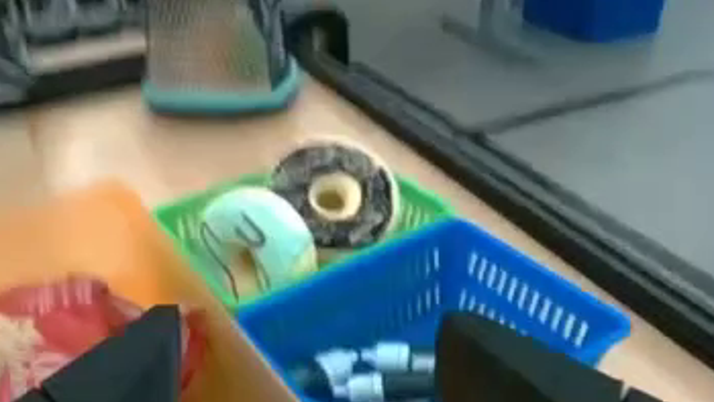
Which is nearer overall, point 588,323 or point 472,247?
point 588,323

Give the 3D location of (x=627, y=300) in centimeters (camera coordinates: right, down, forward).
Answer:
(15.6, 5.9, 41.8)

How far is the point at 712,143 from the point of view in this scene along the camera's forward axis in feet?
7.92

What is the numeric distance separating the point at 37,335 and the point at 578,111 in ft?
8.40

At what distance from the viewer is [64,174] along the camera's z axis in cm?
54.3

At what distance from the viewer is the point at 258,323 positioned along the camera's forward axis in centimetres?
32.4

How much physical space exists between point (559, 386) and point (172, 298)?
318 millimetres

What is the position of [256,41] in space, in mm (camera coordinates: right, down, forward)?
(-96, -149, 615)

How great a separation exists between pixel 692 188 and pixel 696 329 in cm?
195.2

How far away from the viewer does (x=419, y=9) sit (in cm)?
372.6

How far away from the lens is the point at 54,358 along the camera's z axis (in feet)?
0.94

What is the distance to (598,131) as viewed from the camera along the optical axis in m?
2.49

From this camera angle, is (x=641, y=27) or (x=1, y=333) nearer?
(x=1, y=333)

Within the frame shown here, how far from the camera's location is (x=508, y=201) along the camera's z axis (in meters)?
0.49

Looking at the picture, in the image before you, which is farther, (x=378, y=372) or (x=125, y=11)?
(x=125, y=11)

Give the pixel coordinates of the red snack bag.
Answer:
[45,366]

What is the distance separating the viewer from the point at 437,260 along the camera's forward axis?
0.39 meters

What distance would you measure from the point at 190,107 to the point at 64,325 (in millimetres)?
359
